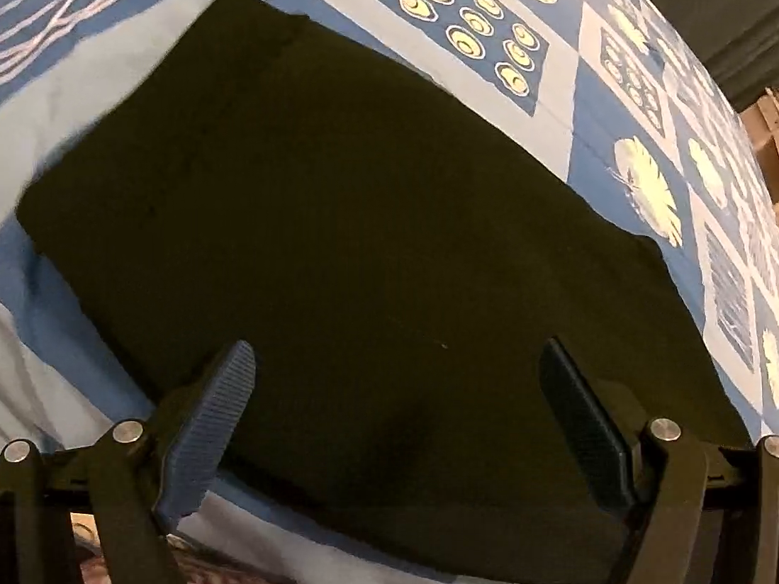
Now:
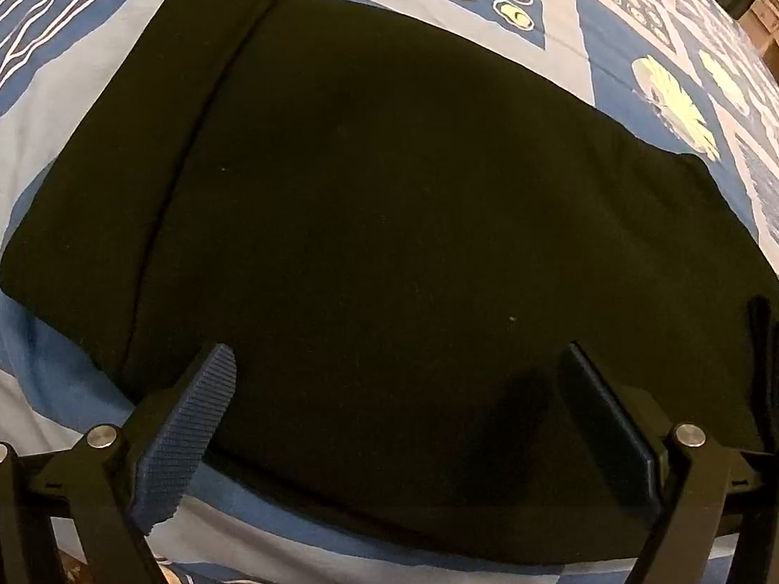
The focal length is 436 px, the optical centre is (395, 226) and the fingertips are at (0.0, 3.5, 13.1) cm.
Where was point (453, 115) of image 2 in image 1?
[429, 168]
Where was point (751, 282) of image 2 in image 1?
[683, 364]
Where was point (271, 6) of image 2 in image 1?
[294, 36]
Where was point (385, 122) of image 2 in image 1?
[369, 164]
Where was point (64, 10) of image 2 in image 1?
out of view
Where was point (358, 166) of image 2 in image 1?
[338, 198]
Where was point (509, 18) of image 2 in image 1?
[506, 82]
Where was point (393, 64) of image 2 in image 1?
[388, 114]
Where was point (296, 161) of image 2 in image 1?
[288, 183]
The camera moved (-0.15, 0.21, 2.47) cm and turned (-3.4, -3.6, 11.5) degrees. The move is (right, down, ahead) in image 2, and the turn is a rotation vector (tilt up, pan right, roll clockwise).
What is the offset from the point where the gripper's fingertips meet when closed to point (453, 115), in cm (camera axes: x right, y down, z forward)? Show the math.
Same point in image 1: (429, 168)
Lens distortion: too large to triangulate
Depth ≈ 15.9 cm
Right of the camera ≈ 2.2 cm
Down from the camera ≈ -4.2 cm
Offset = (right, down, depth) - fingertips = (2.2, -4.2, 15.9) - (0.0, 3.5, 13.1) = (2.2, -7.7, 2.8) cm
Between the fingers? no
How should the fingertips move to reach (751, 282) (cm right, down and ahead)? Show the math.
Same point in image 1: (683, 364)
Lens distortion: too large to triangulate
Depth ≈ 22.4 cm
Right of the camera ≈ 24.5 cm
Down from the camera ≈ 3.8 cm
Offset = (right, down, depth) - fingertips = (24.5, 3.8, 22.4) - (0.0, 3.5, 13.1) = (24.5, 0.3, 9.3) cm
Between the fingers? no
